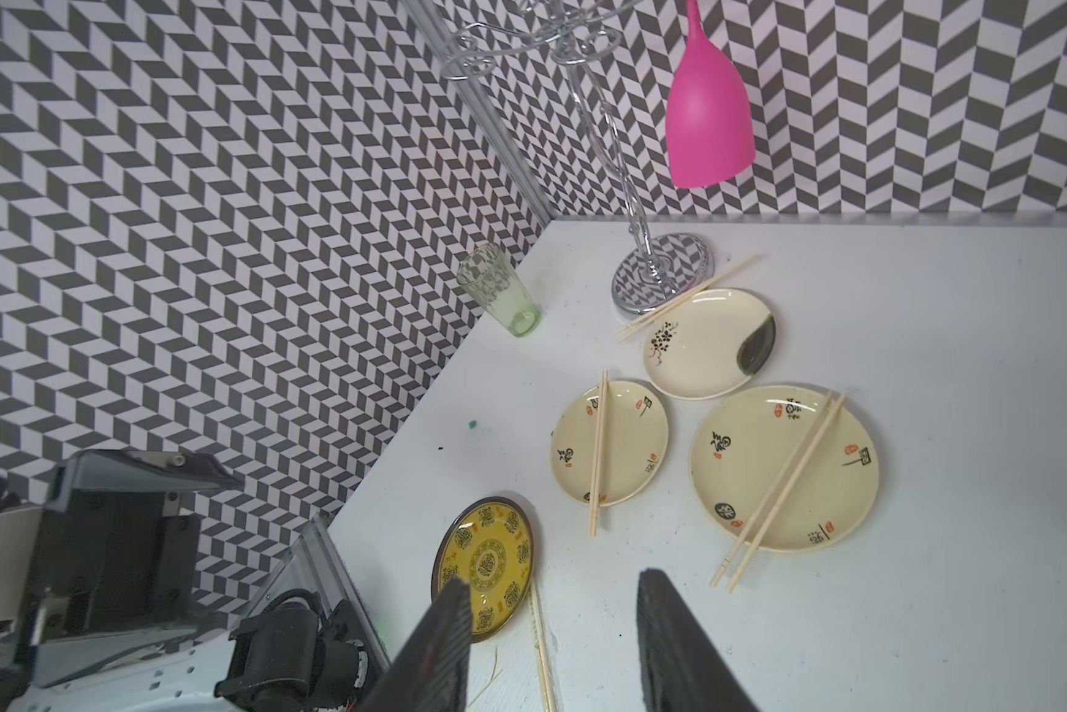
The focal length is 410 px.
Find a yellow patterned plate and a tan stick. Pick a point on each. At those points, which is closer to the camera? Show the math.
Yellow patterned plate: at (486, 547), depth ≈ 49.6 cm
Tan stick: at (838, 406), depth ≈ 37.4 cm
Depths: 37.4 < 49.6
Closer: tan stick
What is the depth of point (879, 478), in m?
0.333
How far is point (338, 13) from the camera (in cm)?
59.0
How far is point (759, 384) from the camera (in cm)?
44.1
